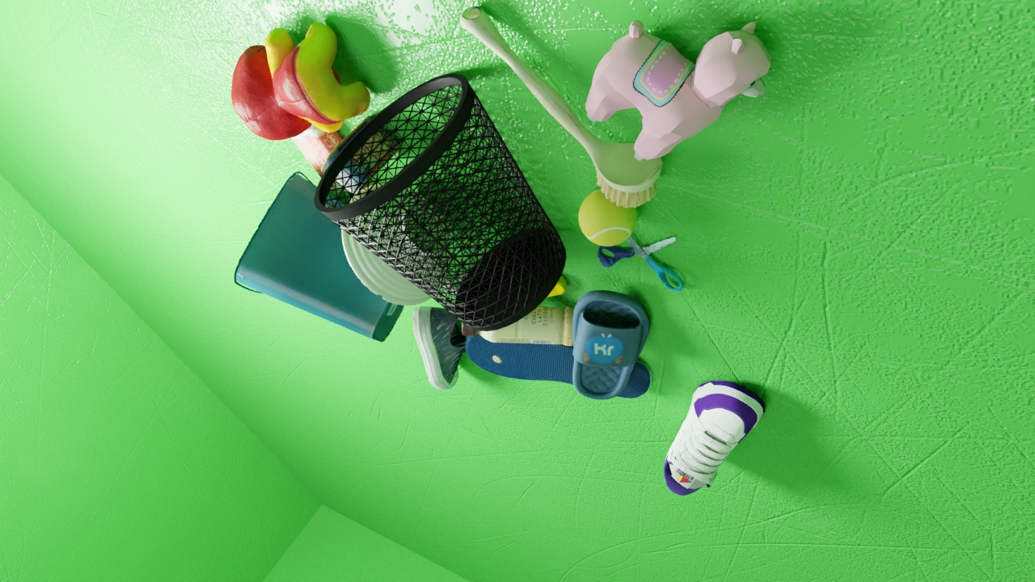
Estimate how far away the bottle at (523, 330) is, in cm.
106.4
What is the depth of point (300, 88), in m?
0.92
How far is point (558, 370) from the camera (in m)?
1.11
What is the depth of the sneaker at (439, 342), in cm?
133.3
